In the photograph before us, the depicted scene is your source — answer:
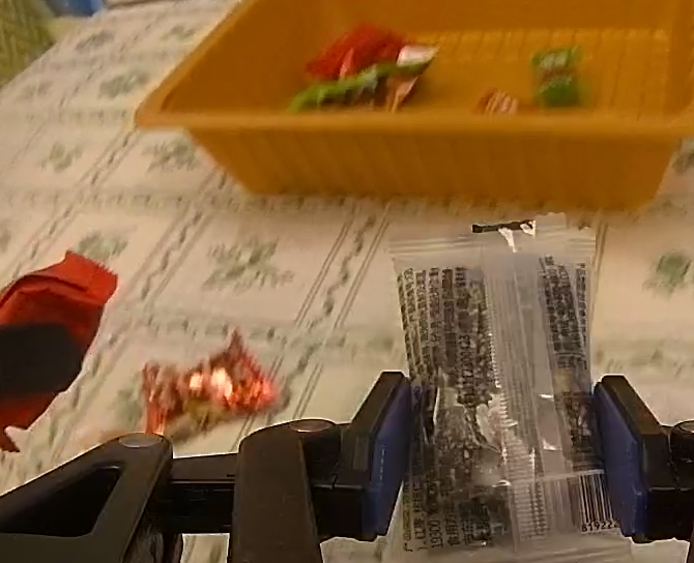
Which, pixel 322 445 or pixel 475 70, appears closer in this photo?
pixel 322 445

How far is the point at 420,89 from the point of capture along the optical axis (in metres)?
0.44

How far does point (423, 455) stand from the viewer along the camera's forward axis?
135 millimetres

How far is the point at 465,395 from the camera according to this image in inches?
5.44

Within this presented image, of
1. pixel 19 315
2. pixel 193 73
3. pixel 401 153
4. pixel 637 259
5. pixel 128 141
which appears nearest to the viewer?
pixel 19 315

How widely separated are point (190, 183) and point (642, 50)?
0.899ft

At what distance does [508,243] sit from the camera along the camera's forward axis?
6.00 inches

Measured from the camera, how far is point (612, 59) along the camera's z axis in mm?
412

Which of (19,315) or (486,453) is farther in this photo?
(19,315)

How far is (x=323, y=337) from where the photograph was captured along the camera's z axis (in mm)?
321

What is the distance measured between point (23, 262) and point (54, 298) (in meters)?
0.25

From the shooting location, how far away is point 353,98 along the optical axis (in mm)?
415

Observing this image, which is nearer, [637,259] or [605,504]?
[605,504]

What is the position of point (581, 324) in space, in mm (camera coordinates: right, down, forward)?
(43, 8, 140)

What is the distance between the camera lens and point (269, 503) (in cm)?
8.2

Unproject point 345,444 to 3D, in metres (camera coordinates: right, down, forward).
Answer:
(-0.001, 0.022, 0.104)

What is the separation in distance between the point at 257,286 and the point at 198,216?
0.08 metres

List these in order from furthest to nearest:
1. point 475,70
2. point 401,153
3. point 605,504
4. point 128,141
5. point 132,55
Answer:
point 132,55, point 128,141, point 475,70, point 401,153, point 605,504

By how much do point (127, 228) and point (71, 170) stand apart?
0.10 metres

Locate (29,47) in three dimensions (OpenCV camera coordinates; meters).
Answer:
(-0.596, -0.405, 1.292)

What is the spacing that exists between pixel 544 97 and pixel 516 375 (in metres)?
0.29

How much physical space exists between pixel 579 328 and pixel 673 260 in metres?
0.18

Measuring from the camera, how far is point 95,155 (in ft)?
1.64
